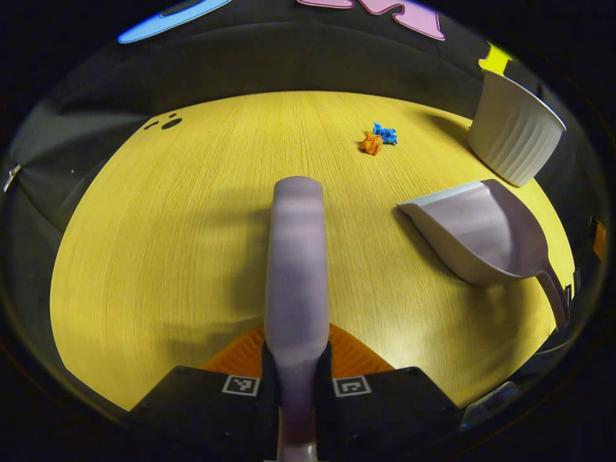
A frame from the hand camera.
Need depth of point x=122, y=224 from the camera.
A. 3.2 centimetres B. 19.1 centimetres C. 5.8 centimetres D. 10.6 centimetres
B.

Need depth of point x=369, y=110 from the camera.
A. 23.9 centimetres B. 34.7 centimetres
B.

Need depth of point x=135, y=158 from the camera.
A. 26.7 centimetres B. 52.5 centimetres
A.

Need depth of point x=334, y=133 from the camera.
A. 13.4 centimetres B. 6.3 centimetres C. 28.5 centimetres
C.

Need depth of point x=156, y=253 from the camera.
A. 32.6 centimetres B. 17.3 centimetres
B.

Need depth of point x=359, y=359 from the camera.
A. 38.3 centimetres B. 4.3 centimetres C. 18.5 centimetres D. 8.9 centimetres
D.

